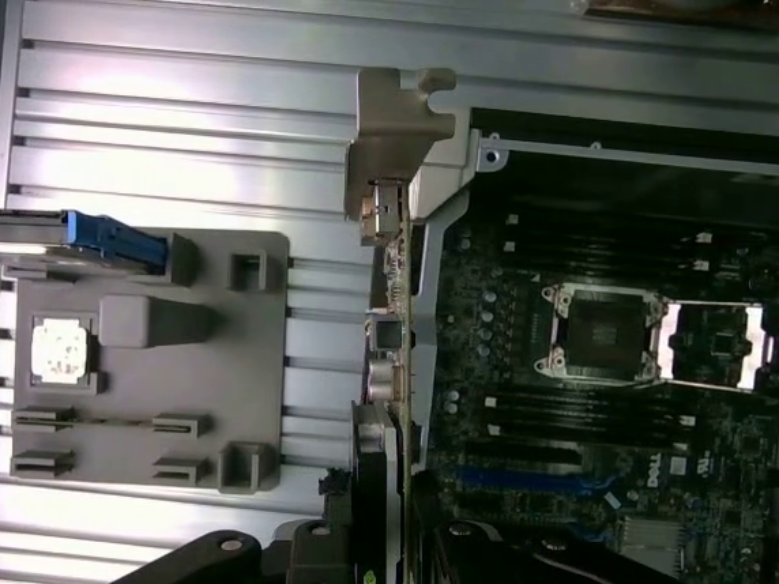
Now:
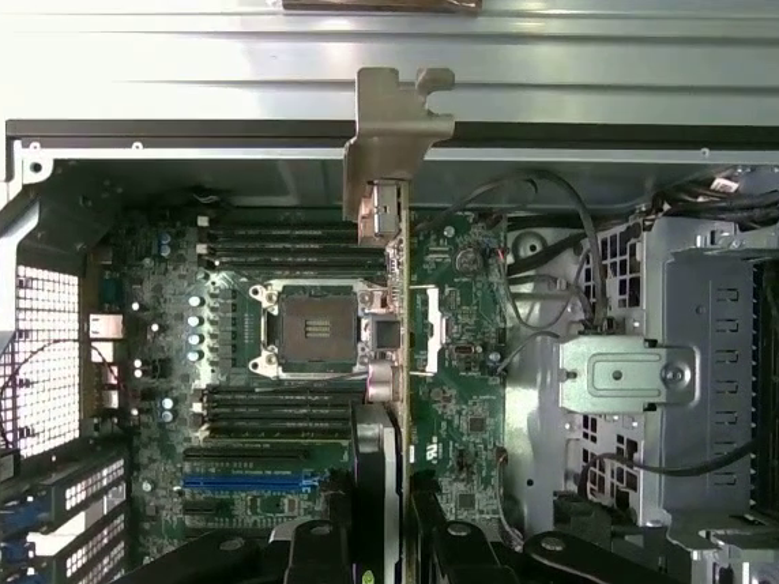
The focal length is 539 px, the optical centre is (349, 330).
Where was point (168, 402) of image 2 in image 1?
[454, 394]
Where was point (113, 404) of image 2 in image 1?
hidden
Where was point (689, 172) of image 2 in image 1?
out of view
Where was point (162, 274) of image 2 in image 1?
[455, 267]
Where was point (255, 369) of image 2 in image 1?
[540, 369]
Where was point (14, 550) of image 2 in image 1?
hidden
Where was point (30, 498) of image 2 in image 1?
hidden
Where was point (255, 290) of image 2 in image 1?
[547, 291]
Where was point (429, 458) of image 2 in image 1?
[700, 471]
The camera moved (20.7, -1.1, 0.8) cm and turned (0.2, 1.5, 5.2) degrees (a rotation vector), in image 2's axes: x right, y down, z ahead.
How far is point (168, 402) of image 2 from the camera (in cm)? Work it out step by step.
Match in image 1: (454, 394)
Lens distortion: small
Without the rotation = (454, 394) rotated by (-0.2, -1.5, -5.2) degrees = (445, 386)
Shift in x = 445 − 168 = 277 px
Pixels from centre = 445 − 349 = 96 px
Depth = (focal length × move right − pixels from centre × move ahead) ÷ shift = (539 × 20.7 − 96 × 0.8) ÷ 277 = (11157.3 − 76.8) ÷ 277 = 11080.5 ÷ 277 = 40.0 cm
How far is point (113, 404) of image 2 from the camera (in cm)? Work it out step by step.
Match in image 1: hidden, so can't triangulate
Depth by eye ≈ 39.2 cm
